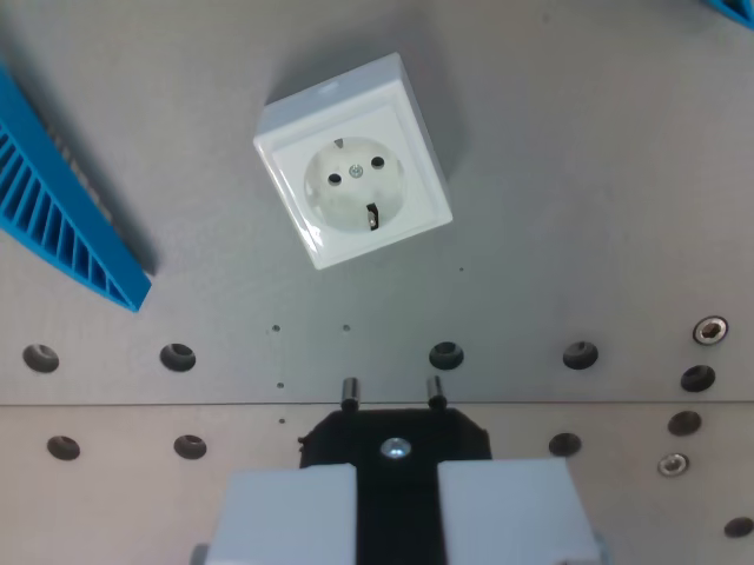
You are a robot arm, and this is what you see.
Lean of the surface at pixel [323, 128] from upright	68 degrees
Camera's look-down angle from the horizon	61 degrees
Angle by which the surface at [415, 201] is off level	3 degrees
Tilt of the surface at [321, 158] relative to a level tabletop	54 degrees
